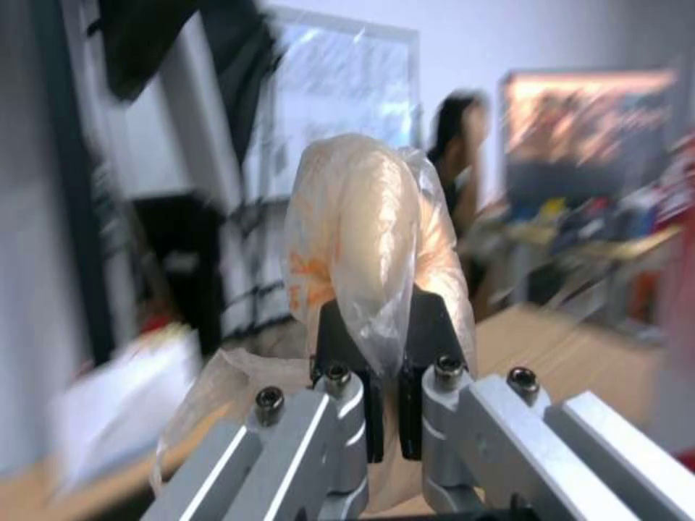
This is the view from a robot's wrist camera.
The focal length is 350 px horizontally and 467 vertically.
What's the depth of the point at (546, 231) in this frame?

1385 millimetres

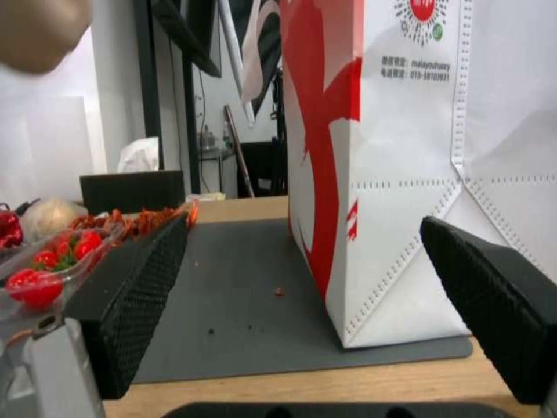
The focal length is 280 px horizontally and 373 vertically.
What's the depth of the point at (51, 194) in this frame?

778 millimetres

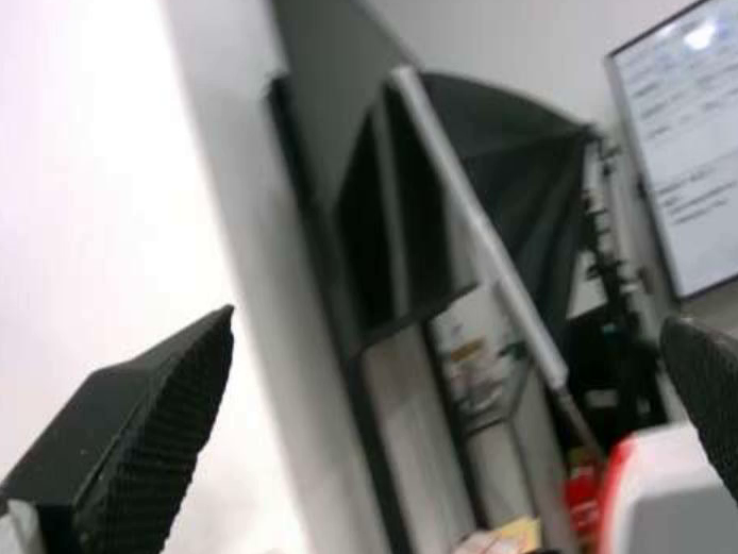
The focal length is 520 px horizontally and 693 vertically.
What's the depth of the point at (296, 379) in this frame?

915 millimetres

